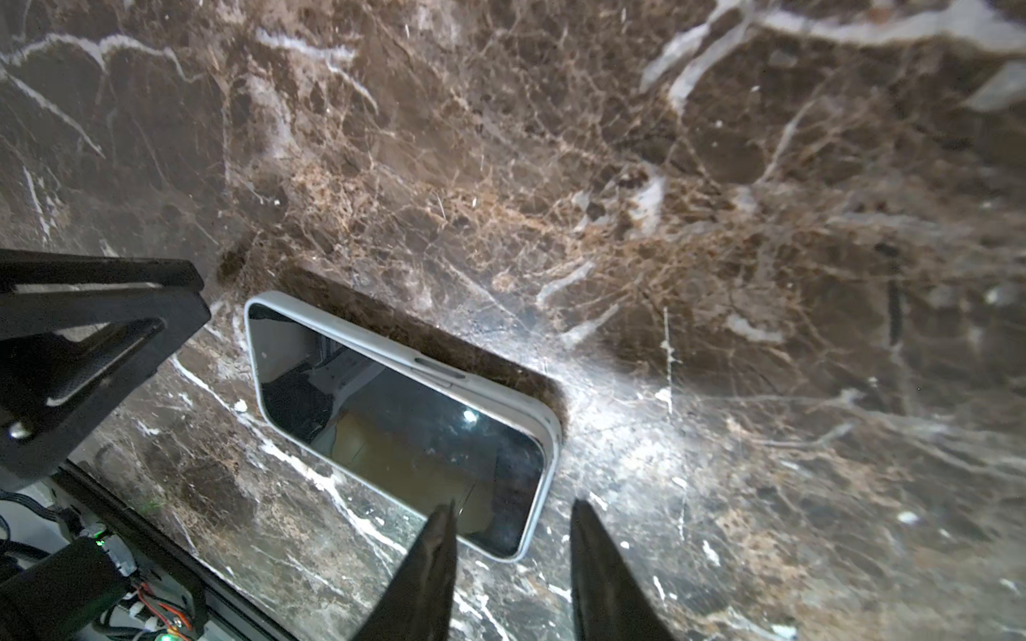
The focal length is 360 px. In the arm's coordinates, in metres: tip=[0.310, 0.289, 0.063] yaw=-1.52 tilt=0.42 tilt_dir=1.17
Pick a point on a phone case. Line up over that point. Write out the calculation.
Phone case: at (541, 428)
Spot straight below the gripper: (546, 444)
Offset right in the picture ≈ -0.002 m
Offset up in the picture ≈ 0.004 m
Picture right, in the arm's axes = (cos(yaw), sin(yaw)) = (cos(-1.52), sin(-1.52)) = (0.051, -0.999)
Picture up, in the arm's axes = (-sin(yaw), cos(yaw)) = (0.999, 0.051)
Move = offset right × picture right + offset up × picture up = -0.002 × (0.051, -0.999) + 0.004 × (0.999, 0.051) = (0.004, 0.002) m
Target = tip + move = (0.310, 0.289) + (0.004, 0.002) = (0.314, 0.291) m
Length of the move = √(0.004² + 0.002²) = 0.004 m
Lined up before the move (within 0.02 m)? 0.004 < 0.02, so yes
